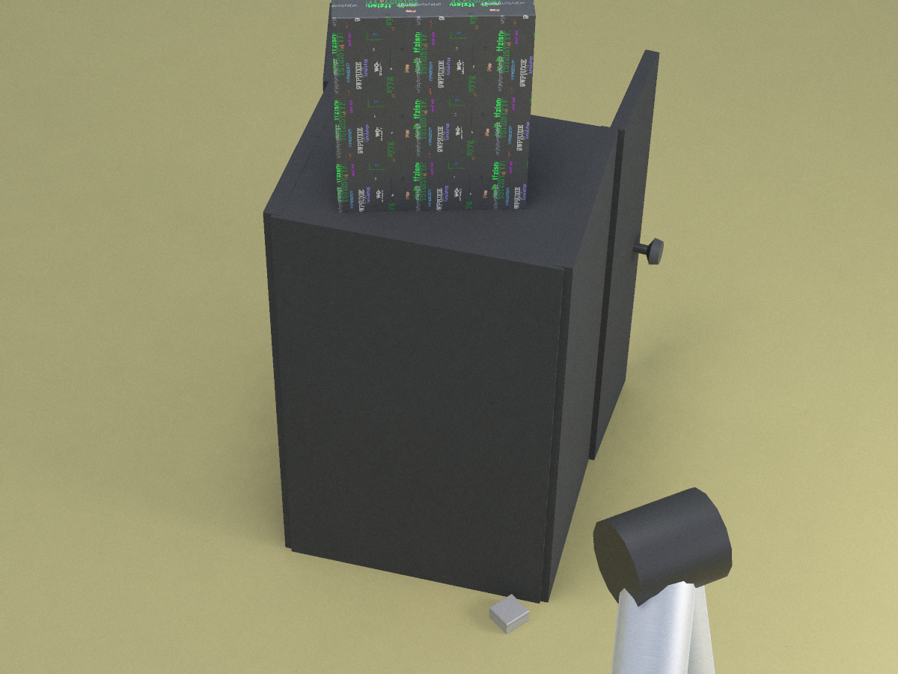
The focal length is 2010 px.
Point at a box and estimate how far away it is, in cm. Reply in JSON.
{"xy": [432, 103], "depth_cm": 164.7}
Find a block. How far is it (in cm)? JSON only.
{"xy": [509, 614], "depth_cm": 195.1}
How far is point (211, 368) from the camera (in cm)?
221.1
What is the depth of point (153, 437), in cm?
213.5
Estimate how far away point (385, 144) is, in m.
1.67
